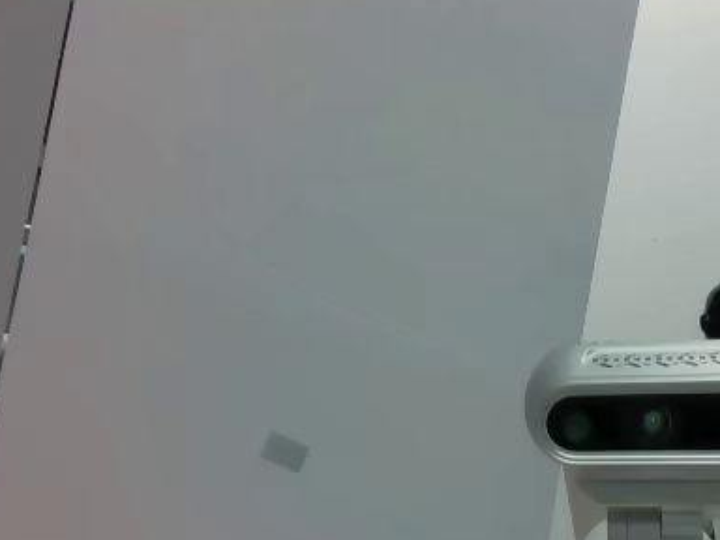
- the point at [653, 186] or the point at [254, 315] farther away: The point at [653, 186]
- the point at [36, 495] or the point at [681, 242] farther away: The point at [681, 242]
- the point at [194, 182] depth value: 0.805 metres
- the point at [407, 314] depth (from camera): 0.811 metres
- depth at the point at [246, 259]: 0.804 metres
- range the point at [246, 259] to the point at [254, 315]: 0.040 metres
